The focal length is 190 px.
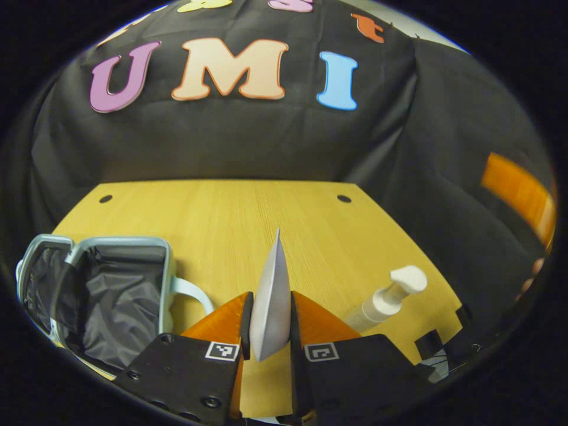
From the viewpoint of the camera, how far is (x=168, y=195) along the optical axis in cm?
49.8

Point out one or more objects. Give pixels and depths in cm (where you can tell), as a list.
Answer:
- white skin care tube (271,296): 9.5 cm
- pale blue suitcase (99,290)
- white pump bottle (386,299): 15.9 cm
- wooden table (249,219): 45.7 cm

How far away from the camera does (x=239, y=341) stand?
0.070 m

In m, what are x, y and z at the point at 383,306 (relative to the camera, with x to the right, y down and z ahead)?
(0.106, 0.110, 0.157)

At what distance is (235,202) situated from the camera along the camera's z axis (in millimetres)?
514

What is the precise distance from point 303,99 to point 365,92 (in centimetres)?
26.6

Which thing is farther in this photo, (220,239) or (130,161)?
(130,161)

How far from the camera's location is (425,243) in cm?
75.9

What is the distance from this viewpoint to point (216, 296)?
261 mm

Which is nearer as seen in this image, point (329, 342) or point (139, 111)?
point (329, 342)

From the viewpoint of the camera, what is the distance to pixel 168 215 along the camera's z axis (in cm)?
42.1

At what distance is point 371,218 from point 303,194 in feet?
0.757

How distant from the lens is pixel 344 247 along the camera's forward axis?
41.1cm

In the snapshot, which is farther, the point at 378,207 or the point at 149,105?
the point at 378,207

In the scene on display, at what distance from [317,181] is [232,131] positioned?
0.384 meters

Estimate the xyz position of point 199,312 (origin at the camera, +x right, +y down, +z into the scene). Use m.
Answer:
(-0.125, 0.171, 0.227)

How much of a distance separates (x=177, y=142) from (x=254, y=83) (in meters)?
0.317

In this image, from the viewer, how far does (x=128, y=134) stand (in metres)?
0.405
